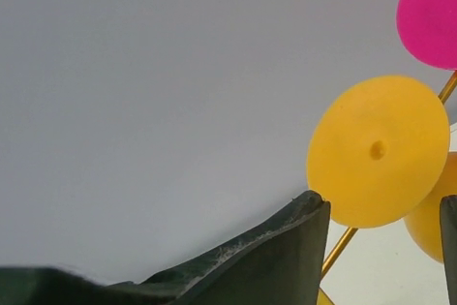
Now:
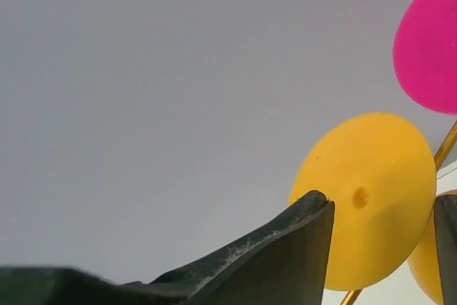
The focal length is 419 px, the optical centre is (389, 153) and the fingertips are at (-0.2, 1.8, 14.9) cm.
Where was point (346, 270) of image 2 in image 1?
[354, 210]
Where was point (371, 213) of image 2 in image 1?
[386, 164]
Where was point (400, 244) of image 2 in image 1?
[409, 196]
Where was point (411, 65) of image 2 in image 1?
[413, 27]
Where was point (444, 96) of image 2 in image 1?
[441, 54]
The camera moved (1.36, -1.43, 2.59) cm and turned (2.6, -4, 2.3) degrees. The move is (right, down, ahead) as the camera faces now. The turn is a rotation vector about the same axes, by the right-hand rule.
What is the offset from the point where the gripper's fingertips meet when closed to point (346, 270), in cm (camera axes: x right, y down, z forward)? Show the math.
In image 1: (354, 210)
Lens distortion: small
With the camera's turn undone = (354, 210) rotated by (-2.6, 4, -2.3) degrees = (386, 230)
Parallax in x = 386 - 346 = 40 px
Pixels from centre = 386 - 389 = -3 px
Depth = (focal length * move right - pixels from centre * move ahead) / parallax = (419 * 1.36 - (-3) * 2.59) / 40 = (569.84 - (-7.77)) / 40 = 577.61 / 40 = 14.4 cm
Right of the camera = (x - centre x) * depth / focal length = (346 - 389) * 14.4 / 419 = -1.5 cm
Down from the camera = (y - centre y) * depth / focal length = (270 - 153) * 14.4 / 419 = 4.0 cm
Offset = (right, down, depth) - fingertips = (-1.5, 4.0, 14.4) - (-0.2, 1.8, 14.9) = (-1.3, 2.2, -0.5) cm
Would the fingertips close on that exact spot? maybe
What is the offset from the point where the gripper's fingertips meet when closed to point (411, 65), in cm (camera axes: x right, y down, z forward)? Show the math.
In image 1: (413, 27)
Lens distortion: small
With the camera's turn undone = (413, 27) rotated by (-2.6, 4, -2.3) degrees = (437, 45)
Parallax in x = 437 - 411 = 26 px
Pixels from centre = 437 - 389 = 48 px
Depth = (focal length * move right - pixels from centre * move ahead) / parallax = (419 * 1.36 - 48 * 2.59) / 26 = (569.84 - 124.32) / 26 = 445.52 / 26 = 17.1 cm
Right of the camera = (x - centre x) * depth / focal length = (411 - 389) * 17.1 / 419 = 0.9 cm
Down from the camera = (y - centre y) * depth / focal length = (65 - 153) * 17.1 / 419 = -3.6 cm
Offset = (right, down, depth) - fingertips = (0.9, -3.6, 17.1) - (-0.2, 1.8, 14.9) = (1.1, -5.4, 2.2) cm
Would the fingertips close on that exact spot? no
